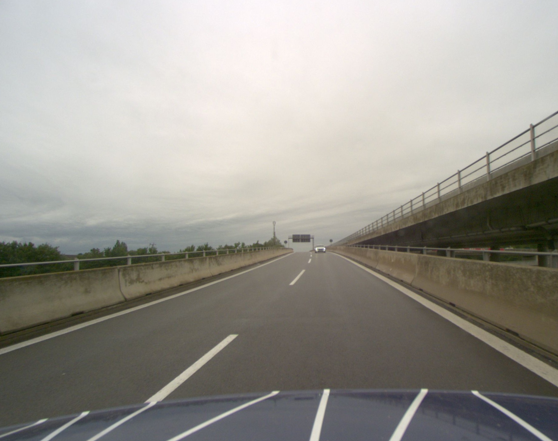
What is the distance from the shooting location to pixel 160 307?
887 centimetres

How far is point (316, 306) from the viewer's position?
24.6 feet

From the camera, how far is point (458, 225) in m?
17.5

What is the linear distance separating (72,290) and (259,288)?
18.5 feet

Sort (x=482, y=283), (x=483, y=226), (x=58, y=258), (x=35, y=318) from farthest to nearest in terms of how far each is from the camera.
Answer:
(x=58, y=258) > (x=483, y=226) > (x=35, y=318) > (x=482, y=283)

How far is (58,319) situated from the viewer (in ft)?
23.1

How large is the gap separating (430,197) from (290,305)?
38.9 feet

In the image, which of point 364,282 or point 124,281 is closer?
point 124,281

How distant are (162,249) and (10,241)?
28.7 m

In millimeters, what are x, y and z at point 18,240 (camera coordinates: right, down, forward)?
(-56295, 5040, 74942)

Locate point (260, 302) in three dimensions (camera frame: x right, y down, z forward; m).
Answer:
(-0.46, 2.44, 8.56)

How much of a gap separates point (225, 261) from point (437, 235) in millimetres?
16587

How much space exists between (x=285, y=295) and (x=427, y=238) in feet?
64.5

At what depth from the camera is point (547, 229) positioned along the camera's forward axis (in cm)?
1063

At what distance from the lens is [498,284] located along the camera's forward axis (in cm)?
416

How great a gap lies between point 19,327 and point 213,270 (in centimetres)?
914

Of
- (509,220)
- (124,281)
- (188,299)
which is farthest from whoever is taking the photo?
(509,220)

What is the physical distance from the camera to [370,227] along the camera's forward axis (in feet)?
111

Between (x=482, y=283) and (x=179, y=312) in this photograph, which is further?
(x=179, y=312)

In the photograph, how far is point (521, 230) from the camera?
34.6 ft

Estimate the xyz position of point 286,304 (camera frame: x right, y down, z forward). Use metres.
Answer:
(0.28, 2.35, 7.91)

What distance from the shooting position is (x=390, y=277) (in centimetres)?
1113

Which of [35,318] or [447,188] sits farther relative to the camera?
[447,188]
